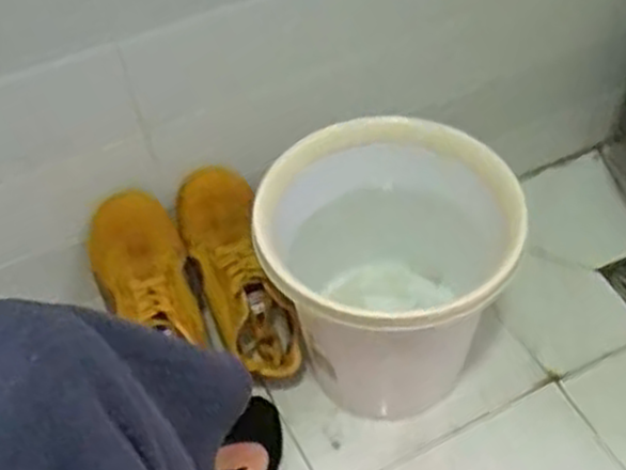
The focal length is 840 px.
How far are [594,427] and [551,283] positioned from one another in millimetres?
201

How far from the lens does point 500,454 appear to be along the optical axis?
876 millimetres

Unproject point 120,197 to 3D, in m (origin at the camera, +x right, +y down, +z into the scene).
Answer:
(-0.188, -0.035, 0.855)

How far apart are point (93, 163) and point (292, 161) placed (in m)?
0.19

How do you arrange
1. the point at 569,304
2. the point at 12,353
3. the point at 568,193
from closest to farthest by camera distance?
the point at 12,353 < the point at 569,304 < the point at 568,193

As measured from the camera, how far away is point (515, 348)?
953 millimetres

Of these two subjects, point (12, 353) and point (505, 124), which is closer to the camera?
point (12, 353)

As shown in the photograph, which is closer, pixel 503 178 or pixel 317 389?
pixel 503 178

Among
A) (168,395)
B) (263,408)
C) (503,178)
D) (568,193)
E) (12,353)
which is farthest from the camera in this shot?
(568,193)

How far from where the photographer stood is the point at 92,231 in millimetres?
863

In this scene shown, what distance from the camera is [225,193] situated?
855 mm

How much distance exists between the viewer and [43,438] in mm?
422

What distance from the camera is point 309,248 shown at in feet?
2.96

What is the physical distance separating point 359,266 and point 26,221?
33.7 centimetres

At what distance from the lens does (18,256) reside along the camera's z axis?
2.769 ft

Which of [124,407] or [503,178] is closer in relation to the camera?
[124,407]

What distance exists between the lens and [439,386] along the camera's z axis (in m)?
0.92

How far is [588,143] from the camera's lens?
3.798 feet

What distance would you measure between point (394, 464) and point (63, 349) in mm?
516

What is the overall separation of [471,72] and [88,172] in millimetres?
434

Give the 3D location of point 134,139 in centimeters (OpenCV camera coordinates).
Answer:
(-16.8, -8.9, 82.9)

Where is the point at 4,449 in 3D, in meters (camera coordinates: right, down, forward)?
(-0.149, 0.104, 0.414)

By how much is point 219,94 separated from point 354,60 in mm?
148
